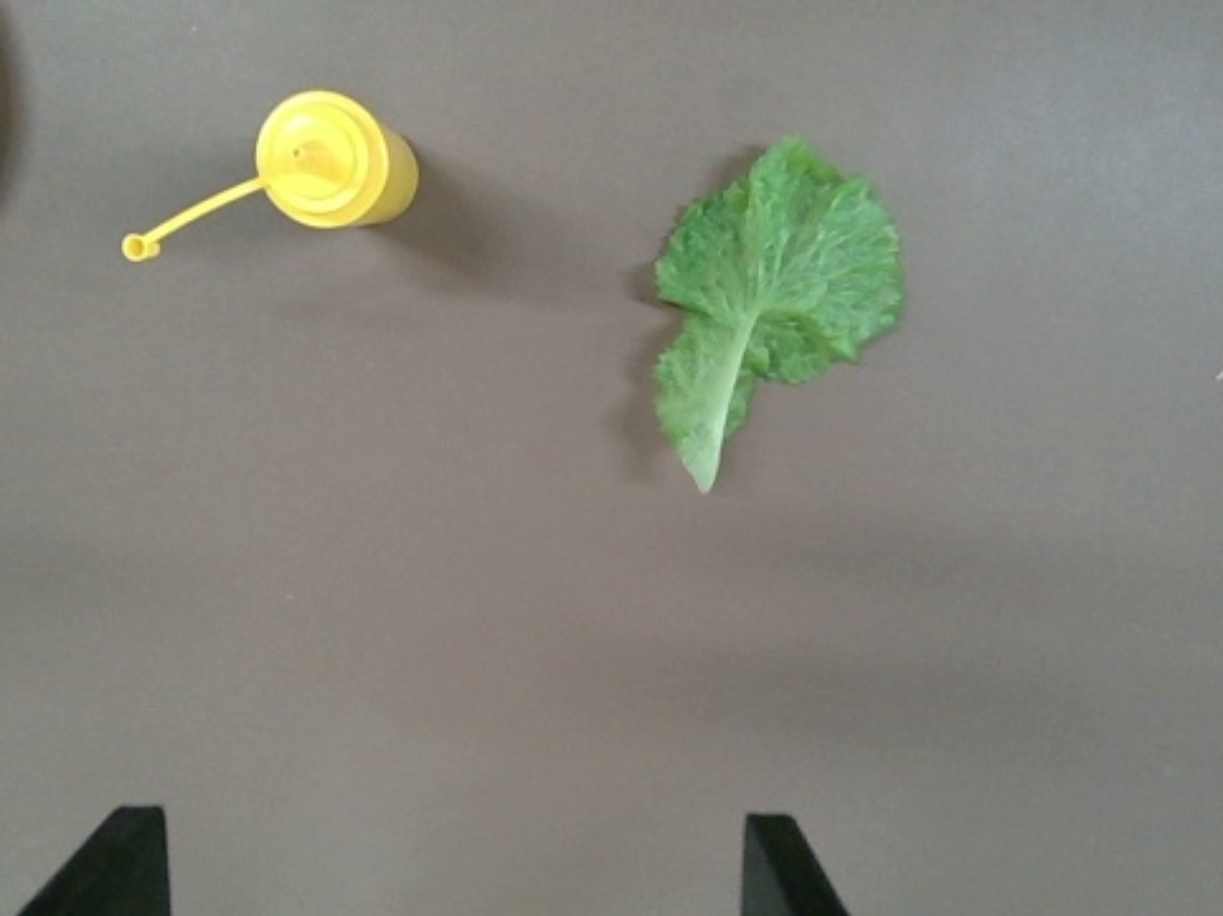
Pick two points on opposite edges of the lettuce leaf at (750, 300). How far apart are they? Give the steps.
Actual size: about 14.5 cm
Opposite edges: (655, 387), (872, 192)
Size in the image = sqrt((872 - 655)^2 + (387 - 192)^2) = 292 px
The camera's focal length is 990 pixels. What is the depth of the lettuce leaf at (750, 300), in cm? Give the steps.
Distance = focal length * actual size / size in the image = 990 * 14.5 / 292 = 49.2 cm
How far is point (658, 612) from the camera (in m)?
0.552
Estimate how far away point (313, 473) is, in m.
0.529
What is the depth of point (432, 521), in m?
0.537
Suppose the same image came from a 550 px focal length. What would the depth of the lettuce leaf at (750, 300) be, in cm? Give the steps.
Distance = focal length * actual size / size in the image = 550 * 14.5 / 292 = 27.3 cm
